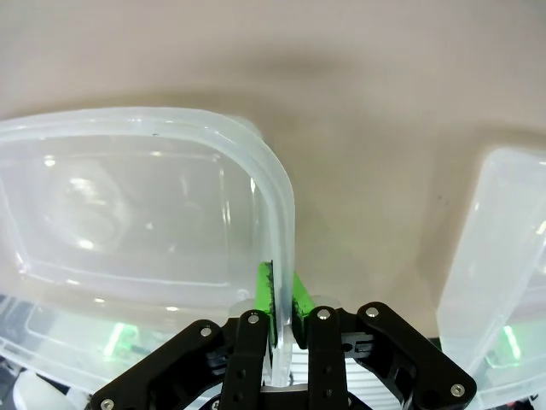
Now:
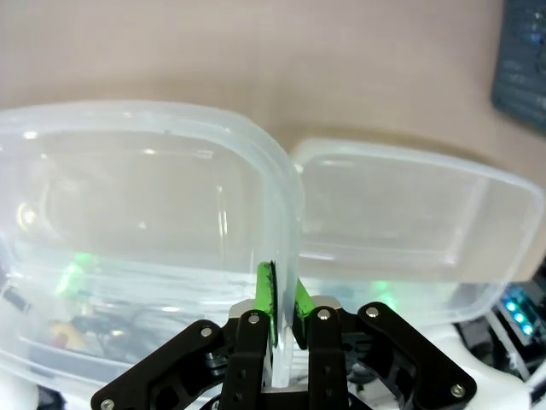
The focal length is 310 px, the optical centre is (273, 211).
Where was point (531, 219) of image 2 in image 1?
out of view
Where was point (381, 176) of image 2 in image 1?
out of view
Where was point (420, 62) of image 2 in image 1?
out of view
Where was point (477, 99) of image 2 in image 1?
out of view
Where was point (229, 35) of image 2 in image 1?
out of view
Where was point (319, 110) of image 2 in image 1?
[515, 102]
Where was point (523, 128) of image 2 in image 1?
out of view
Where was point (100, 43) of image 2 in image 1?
out of view
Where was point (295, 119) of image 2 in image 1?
[487, 114]
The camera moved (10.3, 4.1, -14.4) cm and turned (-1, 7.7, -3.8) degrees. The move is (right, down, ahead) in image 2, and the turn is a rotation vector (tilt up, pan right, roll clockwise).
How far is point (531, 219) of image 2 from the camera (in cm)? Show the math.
Match in image 1: out of view, so can't triangulate
Depth: about 40.3 cm
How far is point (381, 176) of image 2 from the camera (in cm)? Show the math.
Match in image 1: out of view, so can't triangulate
Depth: about 36.4 cm
